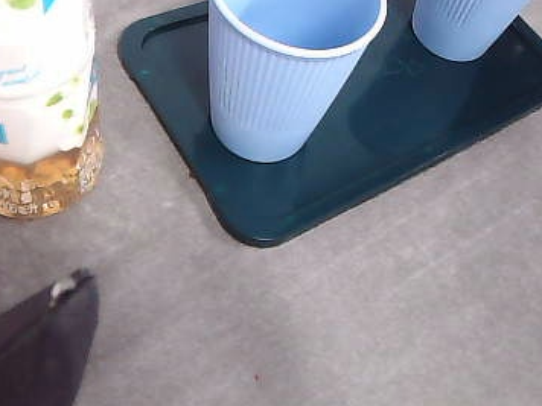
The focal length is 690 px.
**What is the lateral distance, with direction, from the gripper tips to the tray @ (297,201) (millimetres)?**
left by 23

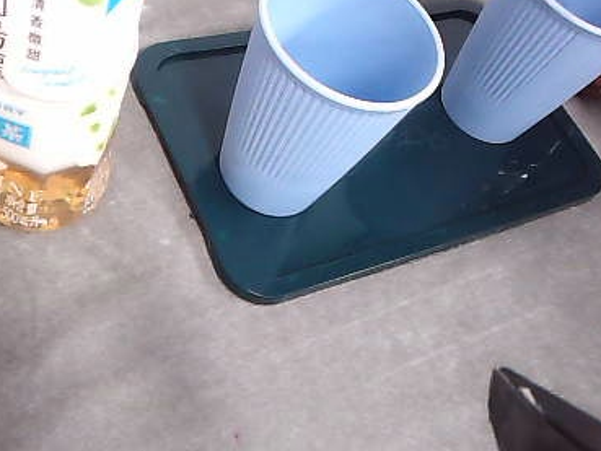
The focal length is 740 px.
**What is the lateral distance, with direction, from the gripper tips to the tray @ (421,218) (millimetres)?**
right by 101

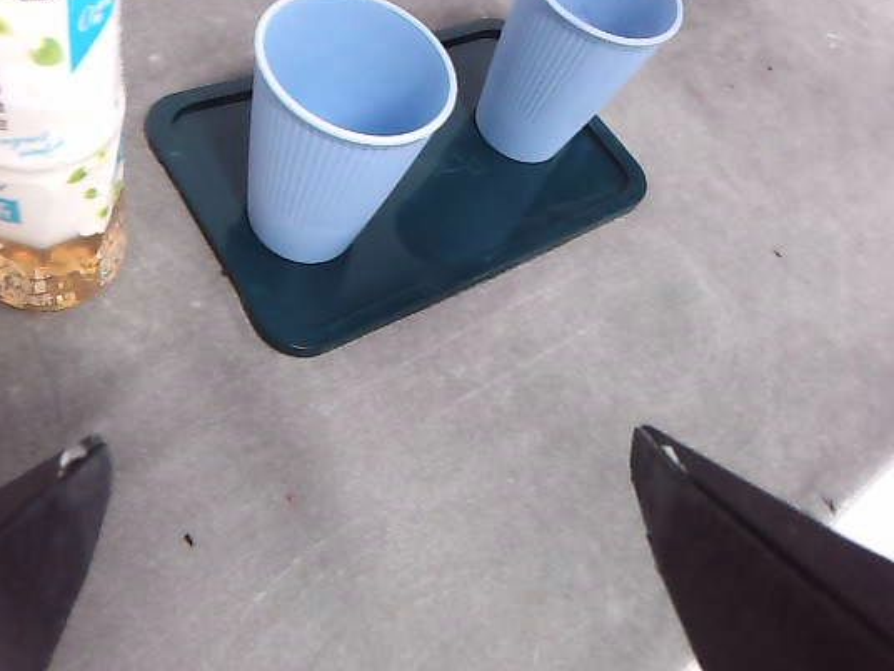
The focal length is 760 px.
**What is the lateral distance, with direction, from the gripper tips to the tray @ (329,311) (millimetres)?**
left by 22

